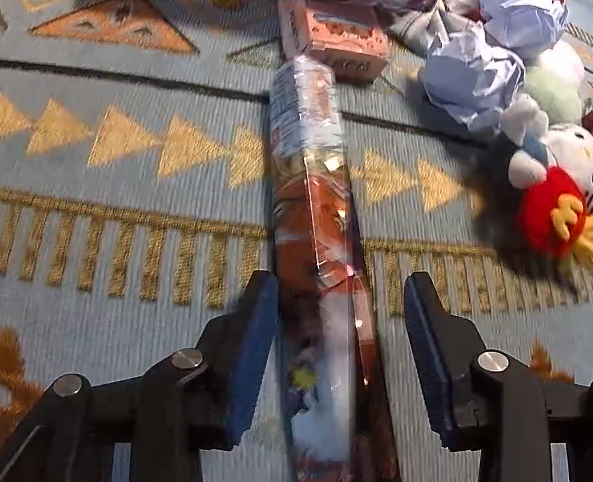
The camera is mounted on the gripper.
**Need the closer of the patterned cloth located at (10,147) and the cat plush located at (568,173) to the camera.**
The patterned cloth

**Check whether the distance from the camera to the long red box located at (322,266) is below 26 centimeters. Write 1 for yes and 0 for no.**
1

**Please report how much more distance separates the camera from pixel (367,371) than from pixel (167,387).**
4.1 centimeters

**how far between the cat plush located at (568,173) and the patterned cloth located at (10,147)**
24.0 centimeters

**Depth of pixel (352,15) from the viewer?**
17.5 centimeters

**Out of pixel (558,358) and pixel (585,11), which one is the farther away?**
Pixel (585,11)

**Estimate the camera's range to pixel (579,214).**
15.4 centimeters

